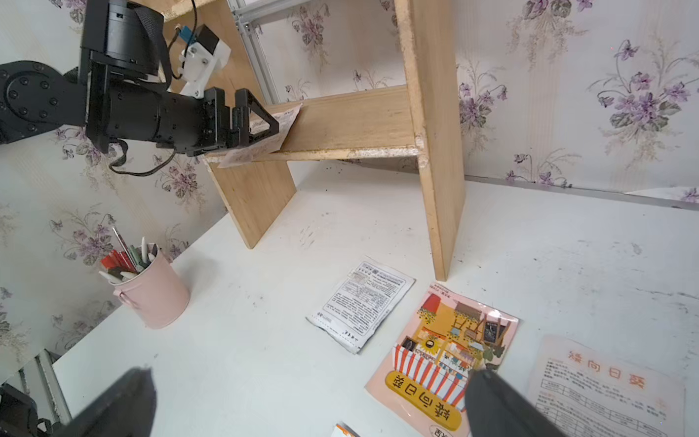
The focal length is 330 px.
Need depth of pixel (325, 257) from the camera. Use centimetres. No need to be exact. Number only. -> 62
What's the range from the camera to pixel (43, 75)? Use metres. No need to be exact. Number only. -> 0.25
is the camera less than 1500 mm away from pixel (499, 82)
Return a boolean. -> true
